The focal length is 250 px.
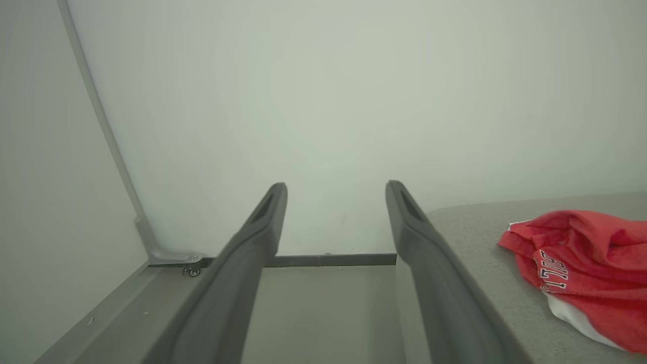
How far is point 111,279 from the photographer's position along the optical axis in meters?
0.802

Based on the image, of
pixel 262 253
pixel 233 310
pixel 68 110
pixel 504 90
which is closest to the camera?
pixel 233 310

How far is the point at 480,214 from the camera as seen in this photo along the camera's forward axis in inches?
17.88

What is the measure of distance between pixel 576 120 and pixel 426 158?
36.3 centimetres

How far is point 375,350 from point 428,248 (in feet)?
2.195

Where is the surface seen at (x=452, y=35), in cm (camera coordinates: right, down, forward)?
(29.5, -38.3, 57.0)

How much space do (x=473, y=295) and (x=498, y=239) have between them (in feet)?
1.259

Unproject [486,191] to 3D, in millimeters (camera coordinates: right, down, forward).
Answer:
(467, -28, 723)

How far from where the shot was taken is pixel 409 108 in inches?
25.99

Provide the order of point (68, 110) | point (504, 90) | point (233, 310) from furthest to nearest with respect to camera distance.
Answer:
point (68, 110) → point (504, 90) → point (233, 310)

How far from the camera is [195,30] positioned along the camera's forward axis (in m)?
0.662

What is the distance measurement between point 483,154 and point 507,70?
8.13 inches

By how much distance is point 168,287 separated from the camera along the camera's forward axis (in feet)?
3.009

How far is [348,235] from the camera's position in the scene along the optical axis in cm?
86.2

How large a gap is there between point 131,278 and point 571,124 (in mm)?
1417

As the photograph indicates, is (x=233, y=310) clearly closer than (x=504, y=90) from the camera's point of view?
Yes

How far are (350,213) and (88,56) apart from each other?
37.76 inches

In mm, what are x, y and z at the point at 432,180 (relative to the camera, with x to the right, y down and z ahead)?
(316, -60, 737)

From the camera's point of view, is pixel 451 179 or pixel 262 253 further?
pixel 451 179

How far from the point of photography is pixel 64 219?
0.686 m

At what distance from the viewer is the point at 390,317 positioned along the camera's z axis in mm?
708

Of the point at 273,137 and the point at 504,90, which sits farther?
the point at 273,137

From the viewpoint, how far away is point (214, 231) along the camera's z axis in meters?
0.938
